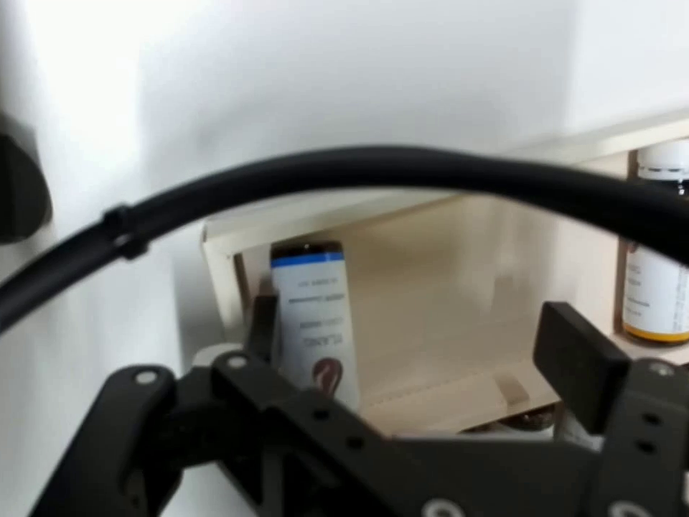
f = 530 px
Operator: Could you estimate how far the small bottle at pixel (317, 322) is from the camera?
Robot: Approximately 0.168 m
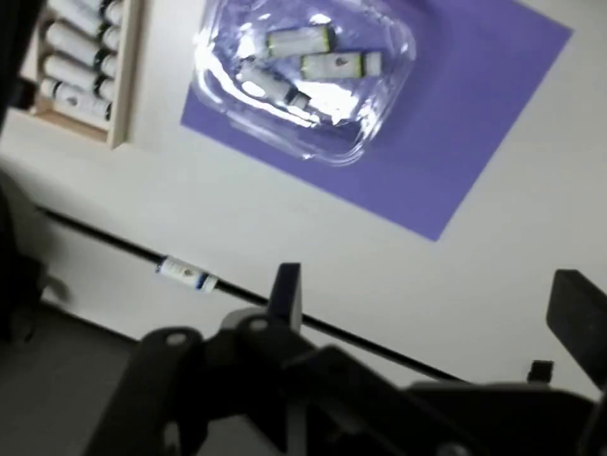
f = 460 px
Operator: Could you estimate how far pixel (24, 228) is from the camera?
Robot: Approximately 0.660 m
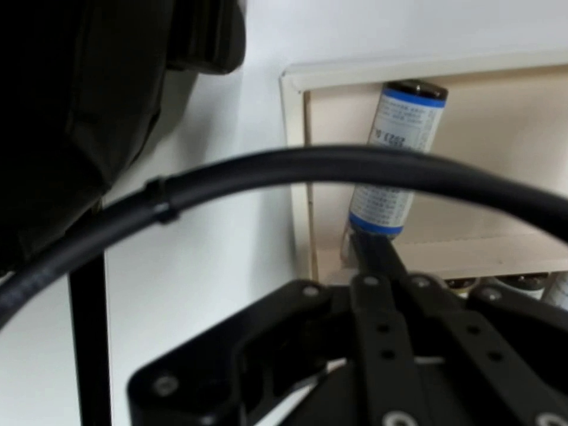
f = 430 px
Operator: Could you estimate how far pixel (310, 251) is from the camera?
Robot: Approximately 0.206 m
